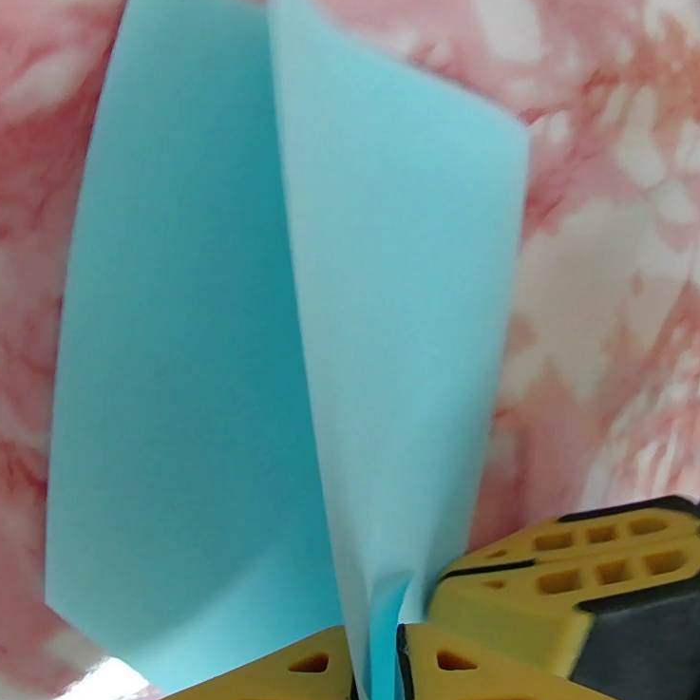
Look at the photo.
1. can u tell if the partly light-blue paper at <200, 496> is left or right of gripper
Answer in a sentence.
Pretty sure it's left.
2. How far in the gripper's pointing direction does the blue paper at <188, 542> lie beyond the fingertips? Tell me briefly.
0.012m along the approach axis.
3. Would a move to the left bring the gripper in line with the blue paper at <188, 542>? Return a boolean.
true
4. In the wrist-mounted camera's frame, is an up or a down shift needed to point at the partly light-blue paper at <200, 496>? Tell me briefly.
Up.
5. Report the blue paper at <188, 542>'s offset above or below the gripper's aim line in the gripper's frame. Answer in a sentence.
Moving 0.007m up aligns it.
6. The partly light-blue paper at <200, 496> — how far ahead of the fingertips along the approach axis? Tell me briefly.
0.017m.
